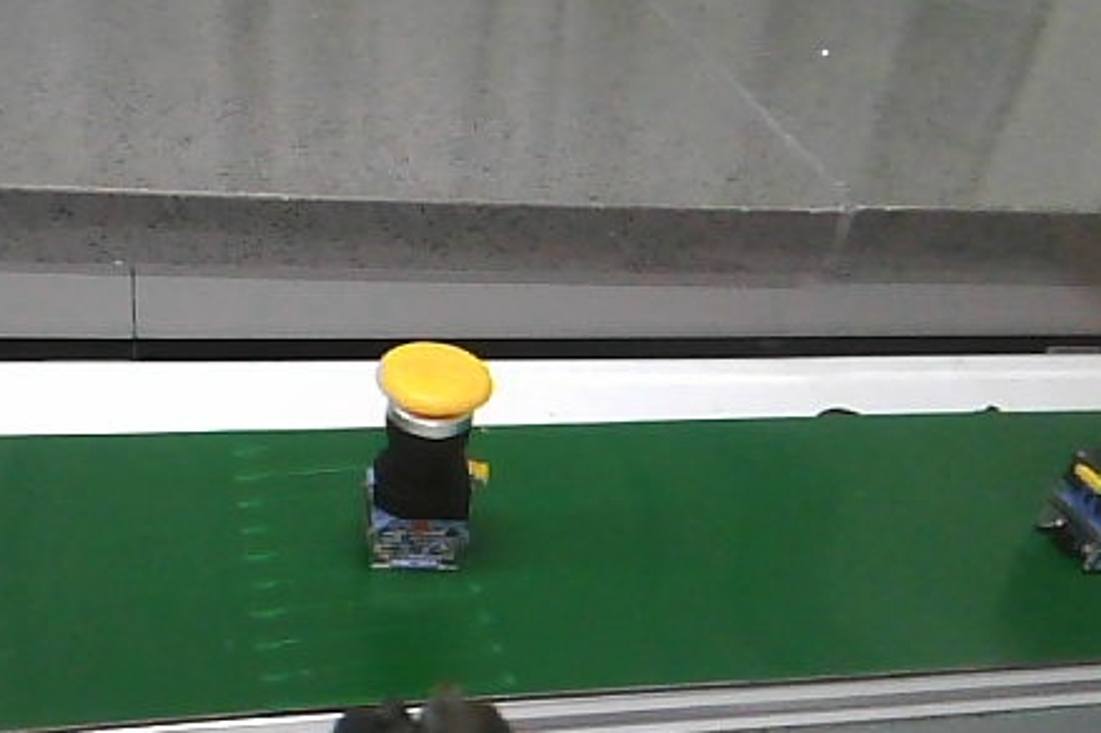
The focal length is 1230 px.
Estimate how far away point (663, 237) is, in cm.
64.6
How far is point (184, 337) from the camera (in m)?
0.655
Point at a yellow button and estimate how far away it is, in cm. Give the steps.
Pixel: (427, 377)
Edge pixels: (379, 380), (490, 380)
Size in the image = 490 - 379 = 111 px
True size ≈ 3.6 cm
Depth = focal length · true size / size in the image = 1230 · 3.6 / 111 = 39.9 cm
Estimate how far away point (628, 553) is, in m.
0.450
